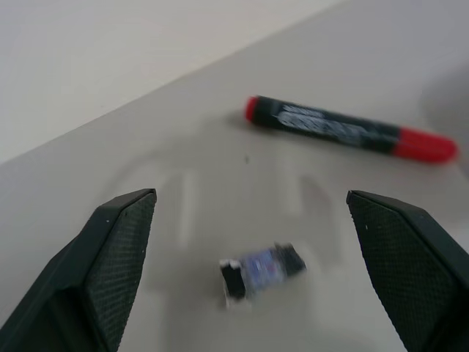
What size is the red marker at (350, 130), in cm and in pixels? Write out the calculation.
Actual size ≈ 12.4 cm
Edge pixels: (246, 108), (456, 153)
Size in pixels = √((456 - 246)² + (153 - 108)²) = 215 px
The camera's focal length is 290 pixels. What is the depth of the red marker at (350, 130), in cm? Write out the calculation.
Distance = focal length × actual size / size in pixels = 290 × 12.4 / 215 = 16.7 cm
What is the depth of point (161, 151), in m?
0.189
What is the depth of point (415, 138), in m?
0.164
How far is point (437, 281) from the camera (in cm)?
6.1
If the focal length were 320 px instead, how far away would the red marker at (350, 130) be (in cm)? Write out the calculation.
Distance = focal length × actual size / size in pixels = 320 × 12.4 / 215 = 18.5 cm
